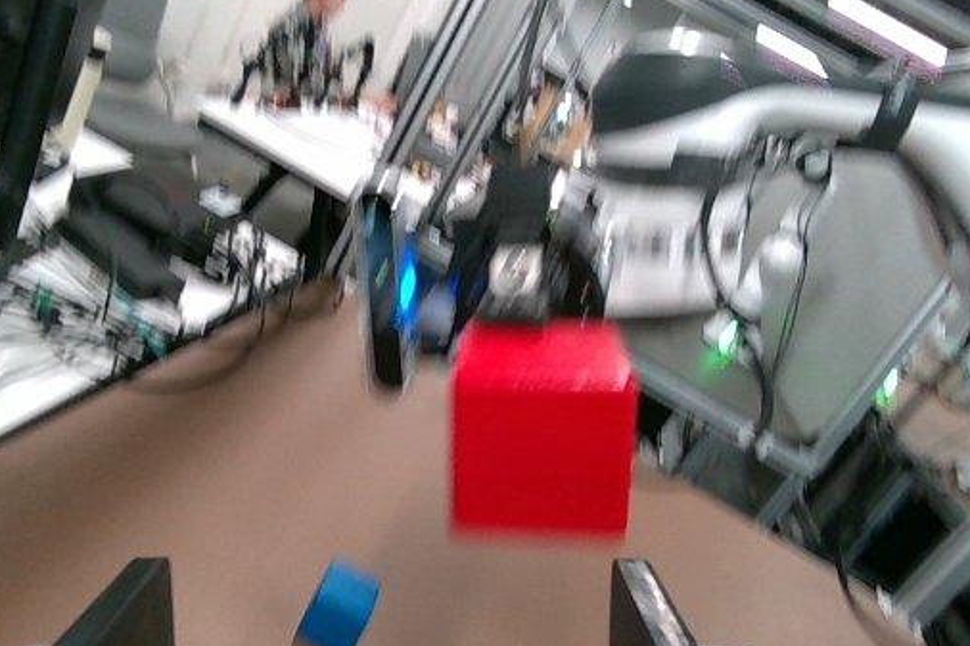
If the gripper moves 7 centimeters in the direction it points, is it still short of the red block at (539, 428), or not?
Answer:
Yep
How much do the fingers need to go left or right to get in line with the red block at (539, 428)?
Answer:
Right 4.8 centimeters
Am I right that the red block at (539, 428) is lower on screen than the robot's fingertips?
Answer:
Nope
